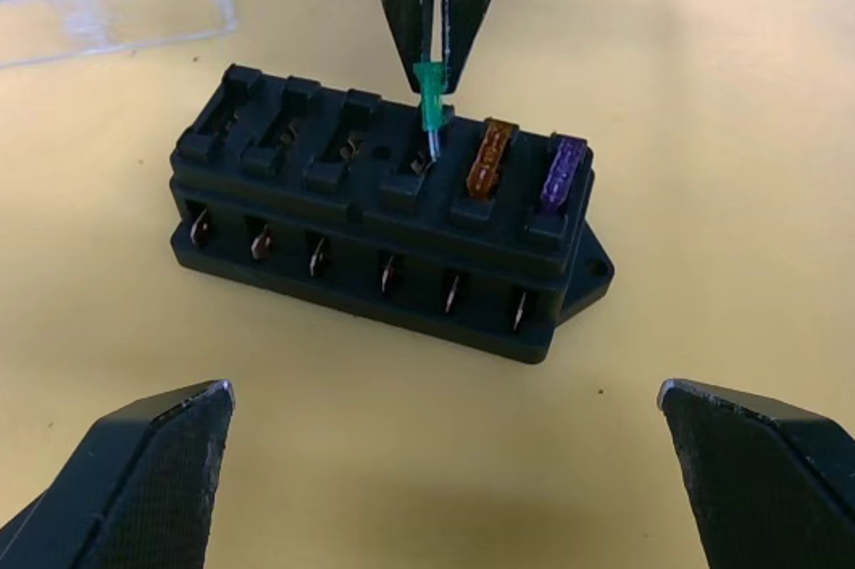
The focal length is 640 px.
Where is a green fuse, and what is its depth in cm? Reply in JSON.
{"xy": [429, 71], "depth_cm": 12.8}
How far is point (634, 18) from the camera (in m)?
0.20
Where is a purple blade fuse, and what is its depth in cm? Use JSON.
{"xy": [570, 152], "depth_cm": 12.9}
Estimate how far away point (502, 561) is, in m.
0.12
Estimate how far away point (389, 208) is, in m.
0.13
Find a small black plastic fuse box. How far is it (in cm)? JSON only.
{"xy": [312, 195], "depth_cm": 13.4}
